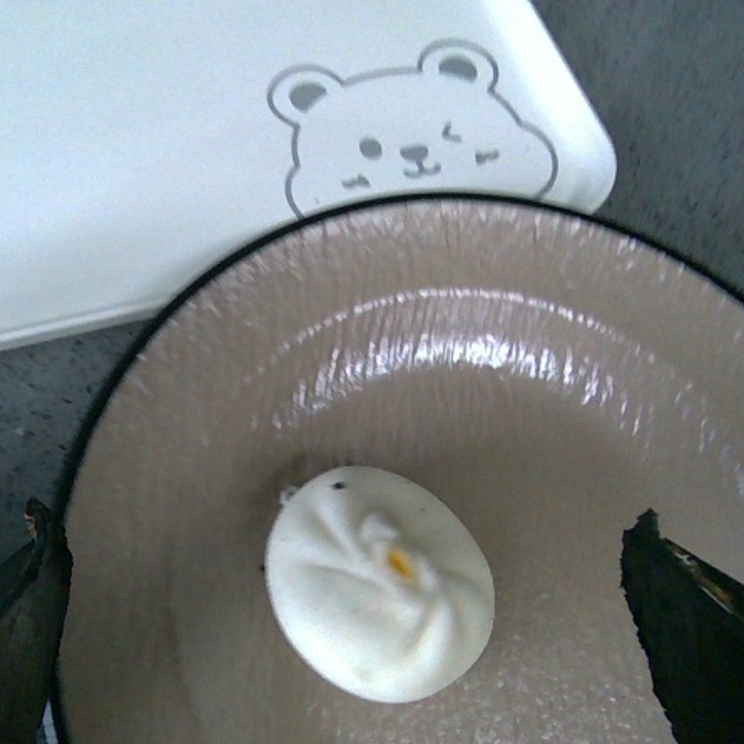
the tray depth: 9.9 inches
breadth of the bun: 2.1 inches
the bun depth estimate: 6.1 inches
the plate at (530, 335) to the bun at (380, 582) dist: 3.5 inches
